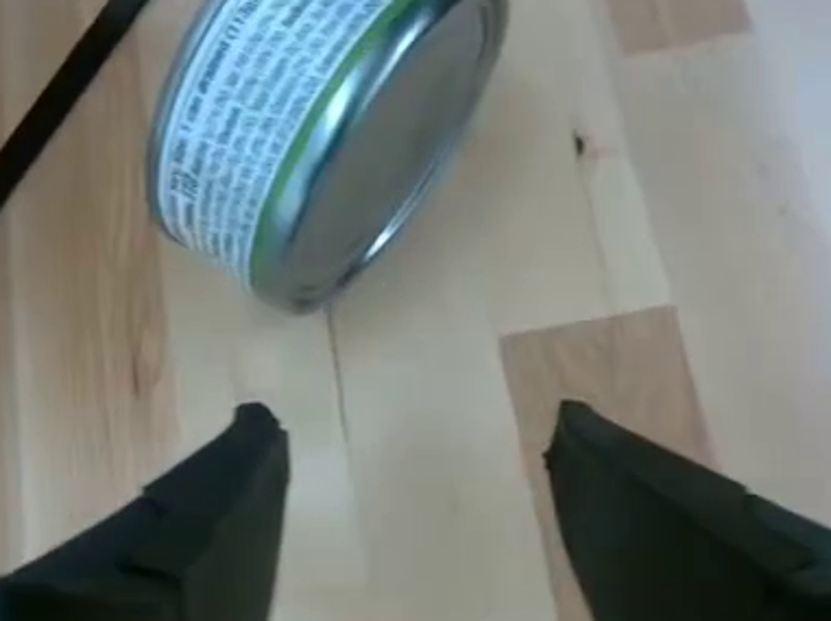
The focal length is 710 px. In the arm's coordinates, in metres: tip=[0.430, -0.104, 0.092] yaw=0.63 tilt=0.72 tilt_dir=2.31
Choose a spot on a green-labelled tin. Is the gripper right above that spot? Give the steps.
Green-labelled tin: pixel (332, 68)
Going straight down, the gripper lands at: (420, 495)
Offset right in the image ≈ -0.012 m
Offset up in the image ≈ 0.061 m
Image right, in the arm's axes = (cos(yaw), sin(yaw)) = (cos(0.63), sin(0.63)) = (0.808, 0.589)
Image up, in the arm's axes = (-sin(yaw), cos(yaw)) = (-0.589, 0.808)
Move = offset right * image right + offset up * image up = -0.012 * (0.808, 0.589) + 0.061 * (-0.589, 0.808) = (-0.046, 0.042) m
New position = tip + move = (0.430, -0.104) + (-0.046, 0.042) = (0.384, -0.062) m
Distance to move = sqrt((-0.046)^2 + 0.042^2) = 0.062 m
Lined up (within 0.02 m)? 0.062 >= 0.02, so no
